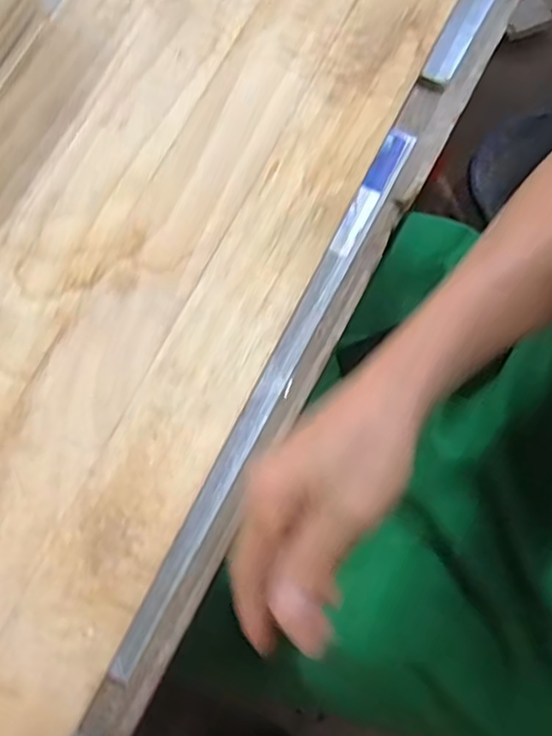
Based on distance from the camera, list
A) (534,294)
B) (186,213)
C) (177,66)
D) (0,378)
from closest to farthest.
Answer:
(534,294) → (0,378) → (186,213) → (177,66)

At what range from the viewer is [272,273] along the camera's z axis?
40.6 cm

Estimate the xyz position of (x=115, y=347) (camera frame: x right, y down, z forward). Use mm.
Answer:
(-102, -10, 381)

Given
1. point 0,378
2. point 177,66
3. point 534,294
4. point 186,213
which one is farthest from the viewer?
point 177,66

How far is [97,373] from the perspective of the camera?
0.374 meters

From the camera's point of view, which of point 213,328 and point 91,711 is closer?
point 91,711

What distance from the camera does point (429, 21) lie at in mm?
485

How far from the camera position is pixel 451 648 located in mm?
373

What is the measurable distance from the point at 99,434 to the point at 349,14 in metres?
0.346

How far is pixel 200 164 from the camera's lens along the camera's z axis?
1.409ft

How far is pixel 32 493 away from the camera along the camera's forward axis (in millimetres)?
344

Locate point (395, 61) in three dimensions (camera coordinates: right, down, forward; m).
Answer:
(0.077, -0.206, 0.474)

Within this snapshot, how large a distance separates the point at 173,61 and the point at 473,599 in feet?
1.351

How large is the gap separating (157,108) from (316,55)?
0.117 m

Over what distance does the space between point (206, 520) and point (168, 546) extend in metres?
0.028

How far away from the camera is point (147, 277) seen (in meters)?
0.398

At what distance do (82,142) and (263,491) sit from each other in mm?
289

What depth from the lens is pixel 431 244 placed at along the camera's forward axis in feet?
1.743

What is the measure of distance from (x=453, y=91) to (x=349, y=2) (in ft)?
0.321

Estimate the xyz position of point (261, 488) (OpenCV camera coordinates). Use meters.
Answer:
(-0.008, 0.056, 0.272)

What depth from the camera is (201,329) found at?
0.389 metres

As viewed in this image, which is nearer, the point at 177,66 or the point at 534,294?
the point at 534,294

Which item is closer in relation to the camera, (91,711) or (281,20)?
(91,711)
